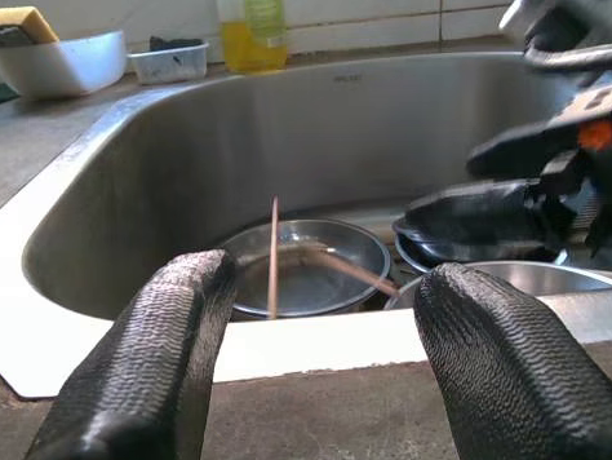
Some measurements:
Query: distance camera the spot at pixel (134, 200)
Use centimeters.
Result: 40.8 centimeters
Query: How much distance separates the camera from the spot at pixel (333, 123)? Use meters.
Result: 0.588 meters
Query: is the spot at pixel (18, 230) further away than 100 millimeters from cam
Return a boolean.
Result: True
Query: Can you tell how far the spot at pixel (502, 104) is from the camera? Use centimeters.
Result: 54.9 centimeters
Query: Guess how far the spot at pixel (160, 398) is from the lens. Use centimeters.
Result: 6.1 centimeters
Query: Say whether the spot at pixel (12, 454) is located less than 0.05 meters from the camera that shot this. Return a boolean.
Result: False
